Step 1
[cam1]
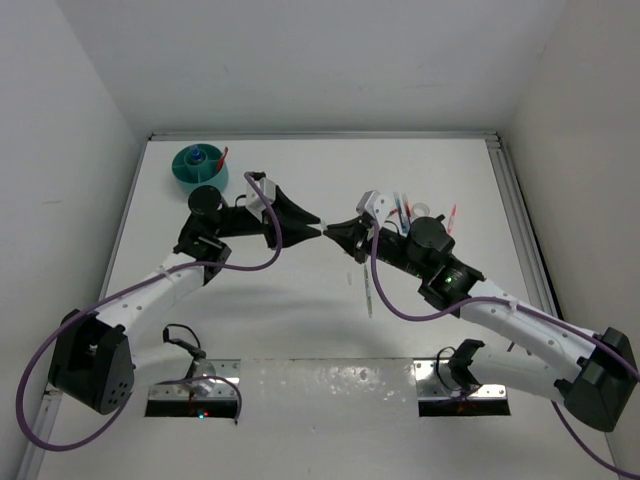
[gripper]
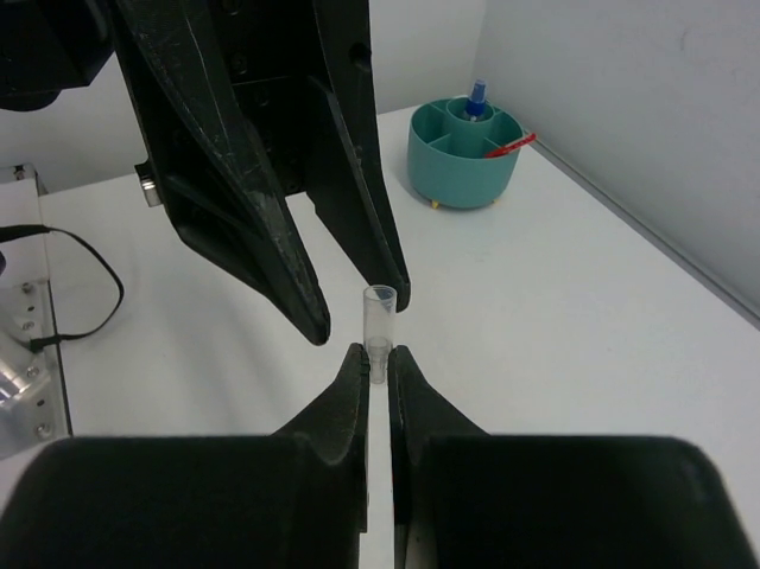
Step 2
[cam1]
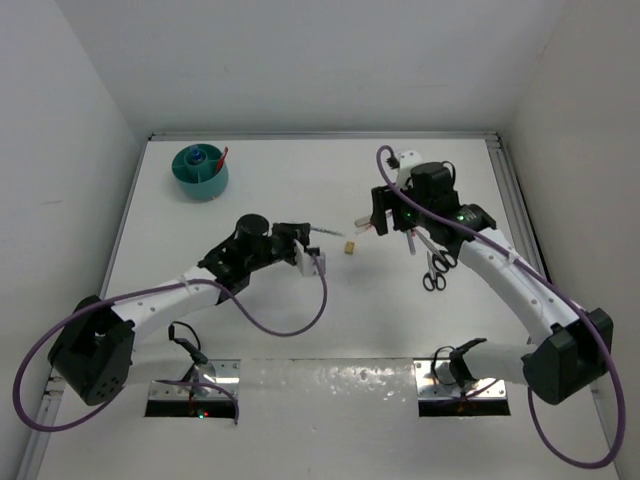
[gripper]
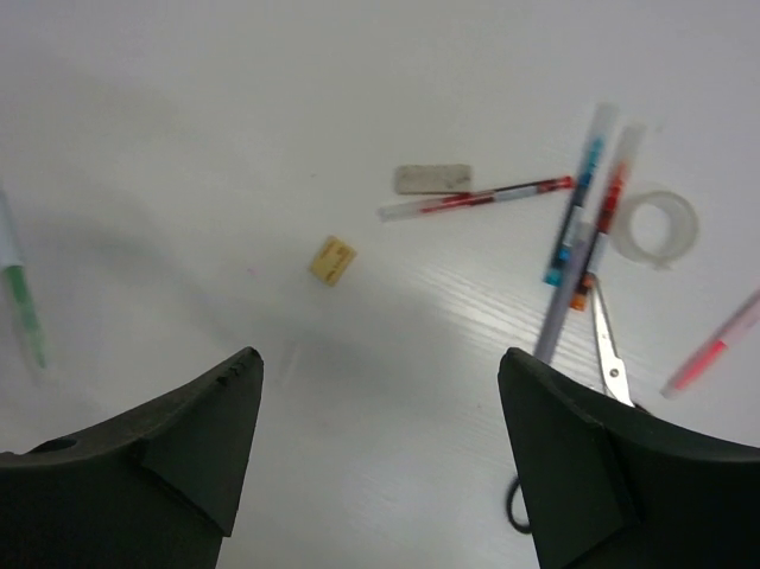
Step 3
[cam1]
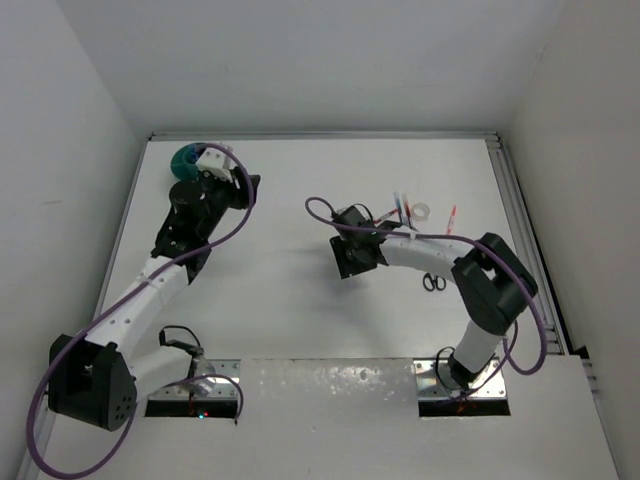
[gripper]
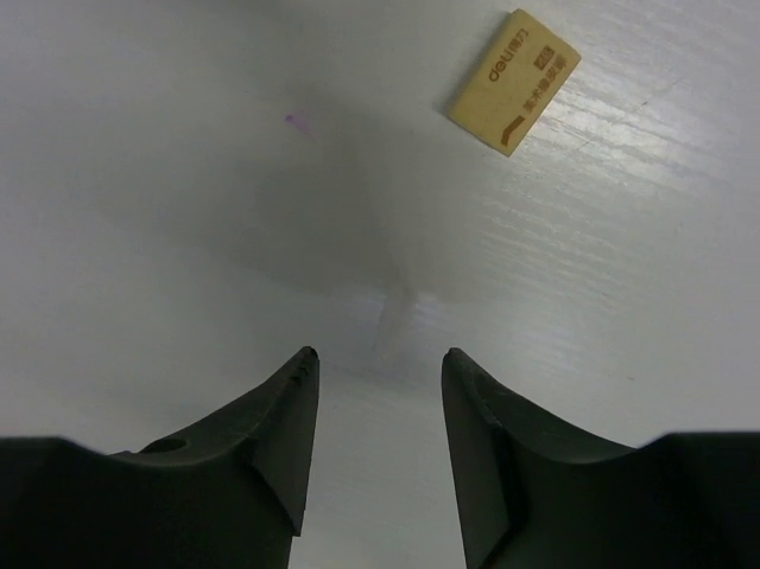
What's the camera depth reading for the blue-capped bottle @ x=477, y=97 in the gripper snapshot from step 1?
22.5 inches
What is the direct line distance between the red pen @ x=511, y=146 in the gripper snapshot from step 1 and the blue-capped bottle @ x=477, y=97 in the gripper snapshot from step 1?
2.9 inches
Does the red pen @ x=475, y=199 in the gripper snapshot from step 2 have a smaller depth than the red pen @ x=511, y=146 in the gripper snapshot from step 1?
yes
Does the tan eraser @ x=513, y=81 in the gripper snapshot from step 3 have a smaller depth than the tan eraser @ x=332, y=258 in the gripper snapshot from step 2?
yes
